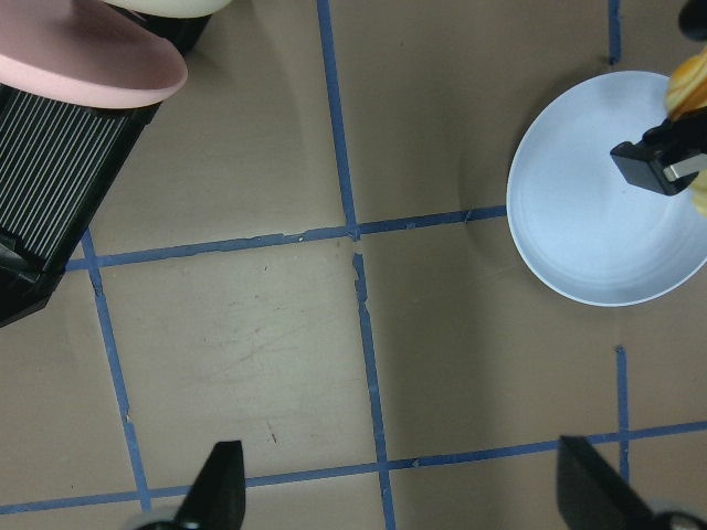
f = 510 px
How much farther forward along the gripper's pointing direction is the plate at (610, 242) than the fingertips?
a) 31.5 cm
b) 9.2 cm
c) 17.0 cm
a)
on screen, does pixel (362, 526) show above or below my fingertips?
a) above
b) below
b)
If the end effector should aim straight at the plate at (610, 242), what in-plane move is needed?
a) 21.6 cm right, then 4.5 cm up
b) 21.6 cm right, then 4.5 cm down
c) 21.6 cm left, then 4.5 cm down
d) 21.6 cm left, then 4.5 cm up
a)
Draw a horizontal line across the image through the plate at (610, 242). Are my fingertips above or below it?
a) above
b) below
b)
